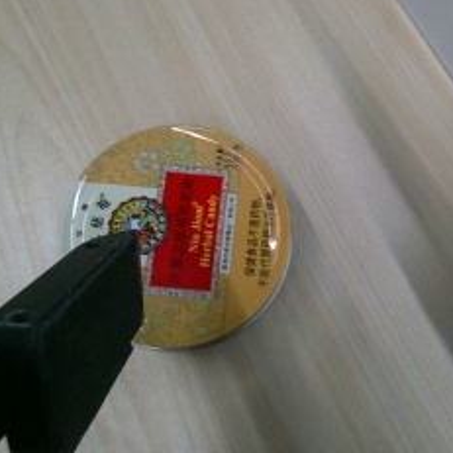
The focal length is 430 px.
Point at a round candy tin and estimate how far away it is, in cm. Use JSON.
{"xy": [181, 185], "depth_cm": 13.3}
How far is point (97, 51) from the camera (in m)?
0.171
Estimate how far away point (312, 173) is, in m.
0.162
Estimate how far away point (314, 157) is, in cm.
16.4
